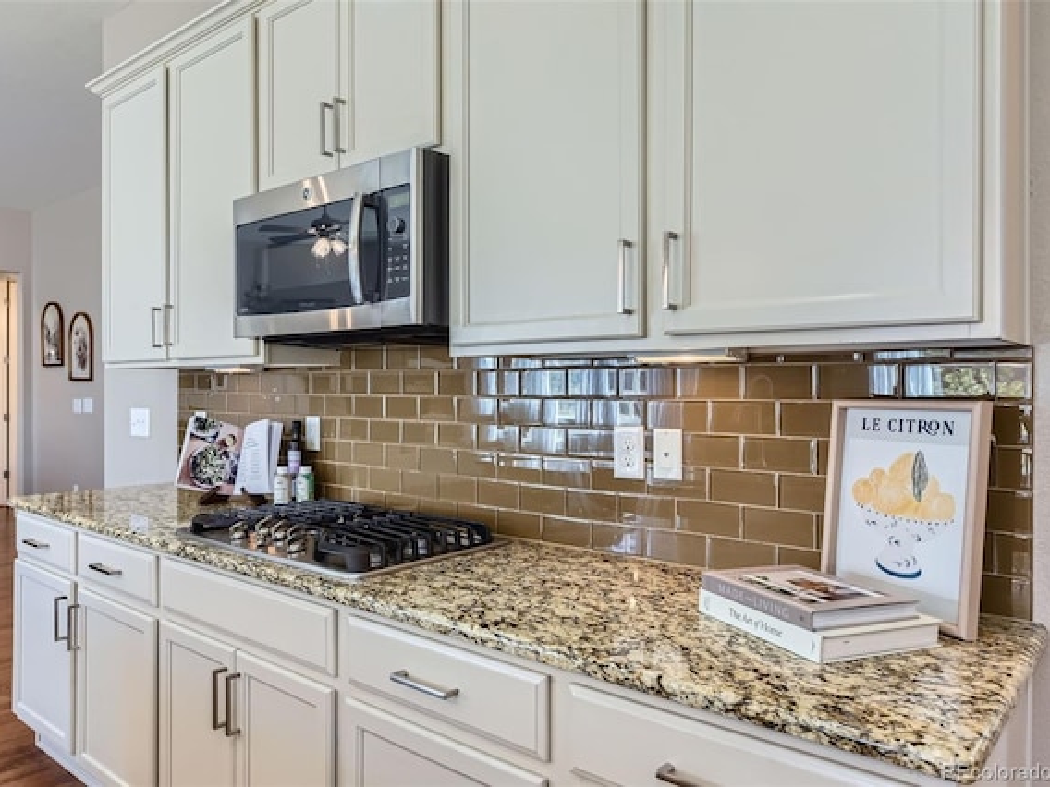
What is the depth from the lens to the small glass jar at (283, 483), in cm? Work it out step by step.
Opposite edges: (283, 465), (281, 505)
True span across the view: about 12.5 cm
Span in the image = sqrt((283 - 281)^2 + (505 - 465)^2) = 40 px
Focal length: about 770 px
Depth = focal length * true span / span in the image = 770 * 12.5 / 40 = 240.6 cm
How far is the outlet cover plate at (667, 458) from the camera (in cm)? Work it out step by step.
Opposite edges: (667, 428), (667, 481)
True span across the view: about 11.5 cm
Span in the image = 481 - 428 = 53 px
Depth = focal length * true span / span in the image = 770 * 11.5 / 53 = 167.1 cm
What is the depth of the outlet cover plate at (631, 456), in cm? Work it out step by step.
Opposite edges: (628, 426), (629, 479)
True span across the view: about 12.1 cm
Span in the image = sqrt((629 - 628)^2 + (479 - 426)^2) = 53 px
Depth = focal length * true span / span in the image = 770 * 12.1 / 53 = 175.8 cm
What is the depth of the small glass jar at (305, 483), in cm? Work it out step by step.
Opposite edges: (303, 465), (303, 502)
True span across the view: about 11.5 cm
Span in the image = 502 - 465 = 37 px
Depth = focal length * true span / span in the image = 770 * 11.5 / 37 = 239.3 cm
